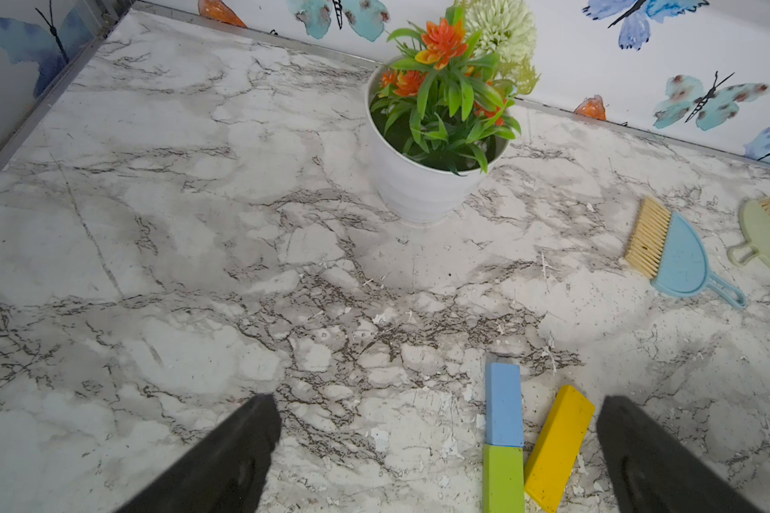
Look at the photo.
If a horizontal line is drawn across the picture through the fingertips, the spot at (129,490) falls below it.
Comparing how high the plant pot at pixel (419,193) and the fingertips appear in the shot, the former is higher.
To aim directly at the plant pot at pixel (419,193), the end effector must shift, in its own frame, down.
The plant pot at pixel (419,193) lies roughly 204 millimeters from the fingertips.
